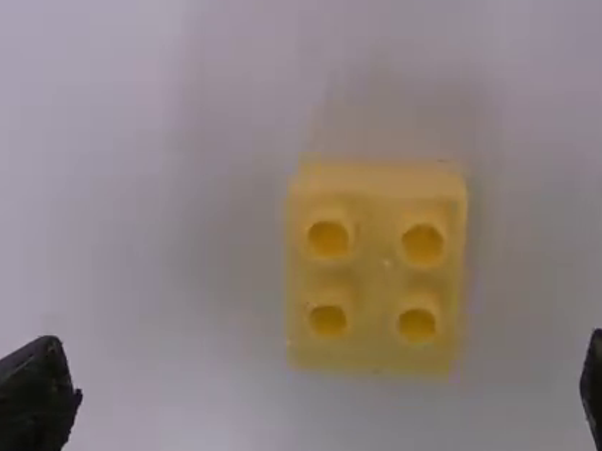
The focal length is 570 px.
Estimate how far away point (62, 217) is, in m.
0.128
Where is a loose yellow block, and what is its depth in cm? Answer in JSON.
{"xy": [376, 269], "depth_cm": 10.0}
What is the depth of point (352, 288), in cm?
10.1
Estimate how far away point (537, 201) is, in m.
0.116
